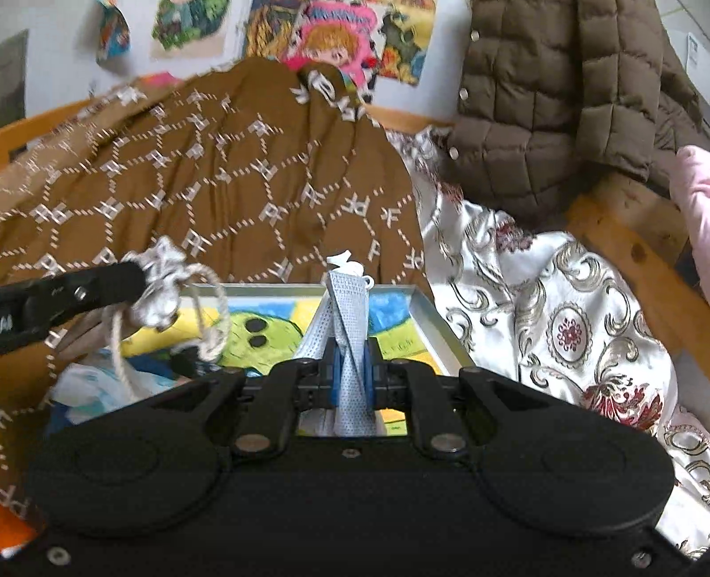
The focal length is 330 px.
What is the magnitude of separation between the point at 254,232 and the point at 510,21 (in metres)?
0.634

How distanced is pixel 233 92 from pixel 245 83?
32mm

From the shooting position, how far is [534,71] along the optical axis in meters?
0.477

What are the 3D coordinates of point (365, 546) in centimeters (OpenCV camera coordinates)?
(0.2, 3.7, 3.5)

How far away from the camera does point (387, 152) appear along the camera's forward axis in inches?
17.83

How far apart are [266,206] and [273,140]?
10.5 centimetres

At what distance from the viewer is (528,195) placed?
1.810ft

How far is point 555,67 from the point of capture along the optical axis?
1.457ft

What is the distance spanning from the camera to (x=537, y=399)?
2.76 inches

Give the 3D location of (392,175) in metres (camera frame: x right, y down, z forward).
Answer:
(0.055, -0.145, 0.447)

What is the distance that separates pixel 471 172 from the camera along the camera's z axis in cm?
61.9

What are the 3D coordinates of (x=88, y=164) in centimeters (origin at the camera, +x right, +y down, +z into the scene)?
(-31.7, -13.7, 28.7)

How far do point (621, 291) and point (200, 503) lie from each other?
0.434 m

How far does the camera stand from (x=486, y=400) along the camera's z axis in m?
0.072

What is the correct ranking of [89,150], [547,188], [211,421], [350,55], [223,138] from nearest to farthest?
[211,421] < [89,150] < [223,138] < [547,188] < [350,55]

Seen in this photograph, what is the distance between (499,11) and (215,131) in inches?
23.72

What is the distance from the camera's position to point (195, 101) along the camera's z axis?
41.6cm

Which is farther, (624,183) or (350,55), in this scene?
(350,55)

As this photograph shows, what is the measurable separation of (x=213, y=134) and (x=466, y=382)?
1.471 feet

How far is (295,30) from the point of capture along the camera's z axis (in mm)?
767

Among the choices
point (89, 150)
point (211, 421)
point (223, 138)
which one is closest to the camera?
point (211, 421)

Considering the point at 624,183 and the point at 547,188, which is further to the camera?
the point at 547,188

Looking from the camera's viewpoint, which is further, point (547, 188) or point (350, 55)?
point (350, 55)
